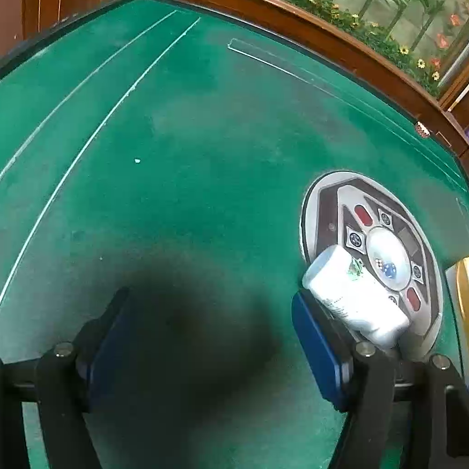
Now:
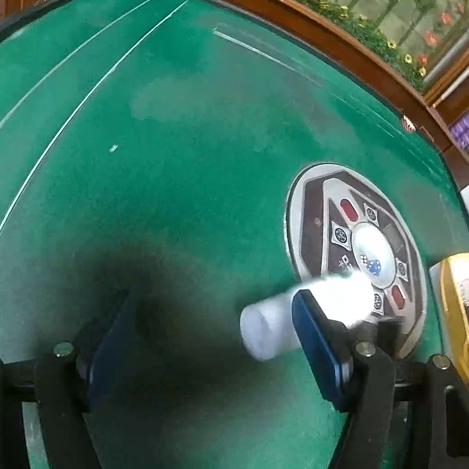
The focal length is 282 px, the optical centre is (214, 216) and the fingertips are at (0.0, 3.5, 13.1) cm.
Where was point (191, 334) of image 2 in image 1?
[207, 337]
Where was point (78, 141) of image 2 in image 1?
[100, 157]
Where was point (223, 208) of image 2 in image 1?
[239, 217]
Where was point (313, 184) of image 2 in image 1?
[328, 192]
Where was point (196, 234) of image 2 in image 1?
[213, 243]
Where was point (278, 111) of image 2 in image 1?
[292, 123]
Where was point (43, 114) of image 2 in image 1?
[66, 132]
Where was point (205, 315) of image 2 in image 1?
[220, 319]
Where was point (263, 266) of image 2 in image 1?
[279, 271]
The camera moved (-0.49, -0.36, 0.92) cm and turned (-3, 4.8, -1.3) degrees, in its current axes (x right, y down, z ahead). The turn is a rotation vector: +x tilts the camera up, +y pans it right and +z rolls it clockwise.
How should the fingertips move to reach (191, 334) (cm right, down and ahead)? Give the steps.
Same point in image 1: (207, 337)
Lens distortion: small
Corrected for the turn = (207, 337) rotated by (3, -4.8, 1.3) degrees = (181, 320)
Disparity in y = 320 - 334 = -14 px
Pixels from centre = 320 - 216 = 104 px
Depth = (focal length * move down - pixels from centre * move ahead) / disparity = (282 * (-0.36) - 104 * 0.92) / (-14) = (-101.52 - 95.68) / (-14) = -197.2 / (-14) = 14.1 cm
Right of the camera ≈ -1.2 cm
Down from the camera ≈ 6.3 cm
From the fingertips = (right, down, depth) - fingertips = (-1.2, 6.3, 14.1) - (0.0, 3.5, 13.1) = (-1.2, 2.8, 1.0) cm
Between the fingers? no
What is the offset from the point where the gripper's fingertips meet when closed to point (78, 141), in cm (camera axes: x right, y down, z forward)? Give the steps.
Same point in image 1: (100, 157)
Lens distortion: too large to triangulate
Estimated depth ≈ 16.0 cm
Right of the camera ≈ -8.7 cm
Down from the camera ≈ -4.8 cm
From the fingertips = (right, down, depth) - fingertips = (-8.7, -4.8, 16.0) - (0.0, 3.5, 13.1) = (-8.7, -8.3, 2.9) cm
Between the fingers? no
